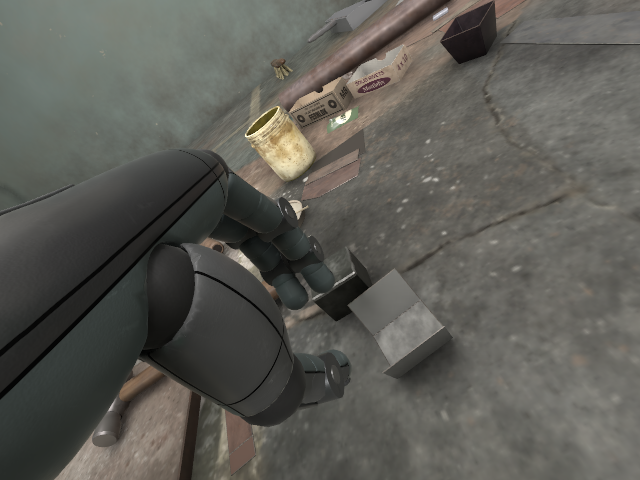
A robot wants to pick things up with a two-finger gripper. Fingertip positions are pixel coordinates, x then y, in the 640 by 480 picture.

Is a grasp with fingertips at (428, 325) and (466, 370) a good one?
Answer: Yes

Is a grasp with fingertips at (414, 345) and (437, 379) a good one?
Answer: Yes

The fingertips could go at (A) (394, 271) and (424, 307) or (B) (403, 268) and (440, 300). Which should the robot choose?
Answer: A

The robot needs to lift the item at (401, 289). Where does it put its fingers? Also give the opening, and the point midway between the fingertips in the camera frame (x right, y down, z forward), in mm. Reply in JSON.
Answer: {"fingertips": [[359, 329], [414, 280]], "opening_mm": 69, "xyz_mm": [63, 61, 332]}

